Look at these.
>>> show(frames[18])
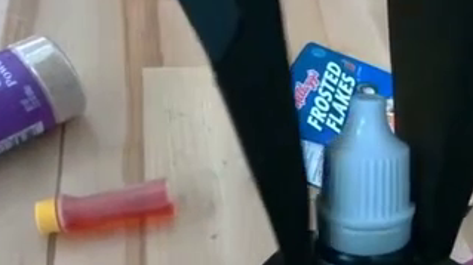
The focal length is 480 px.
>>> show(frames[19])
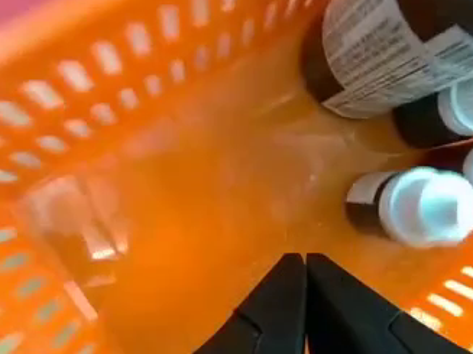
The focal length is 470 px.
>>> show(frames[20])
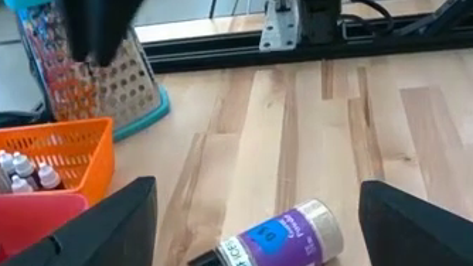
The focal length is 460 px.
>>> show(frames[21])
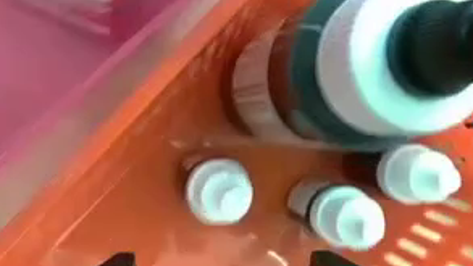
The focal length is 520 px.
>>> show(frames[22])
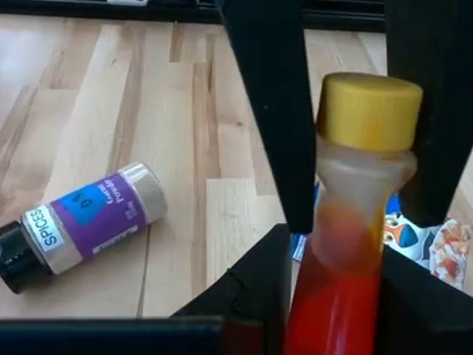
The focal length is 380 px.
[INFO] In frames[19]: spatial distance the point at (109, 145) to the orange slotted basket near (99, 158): 0.5 centimeters
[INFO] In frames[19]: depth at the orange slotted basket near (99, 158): 13.3 centimeters
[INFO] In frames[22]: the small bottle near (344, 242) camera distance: 6.4 centimeters
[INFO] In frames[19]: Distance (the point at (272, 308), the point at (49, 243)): 7.7 centimeters
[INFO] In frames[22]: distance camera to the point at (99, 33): 49.0 centimeters
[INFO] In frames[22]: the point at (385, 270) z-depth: 7.3 centimeters
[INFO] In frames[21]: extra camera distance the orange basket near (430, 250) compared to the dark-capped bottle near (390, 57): 8.7 centimeters
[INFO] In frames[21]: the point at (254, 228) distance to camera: 18.5 centimeters
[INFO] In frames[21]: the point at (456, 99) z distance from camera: 9.0 centimeters
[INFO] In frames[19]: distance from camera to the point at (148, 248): 13.4 centimeters
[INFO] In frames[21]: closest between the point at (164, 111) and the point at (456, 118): The point at (456, 118)
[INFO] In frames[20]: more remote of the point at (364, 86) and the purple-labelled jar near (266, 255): The point at (364, 86)
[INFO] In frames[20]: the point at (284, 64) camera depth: 62.4 centimeters
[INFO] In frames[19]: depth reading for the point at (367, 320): 7.0 centimeters
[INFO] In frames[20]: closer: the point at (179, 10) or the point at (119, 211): The point at (119, 211)
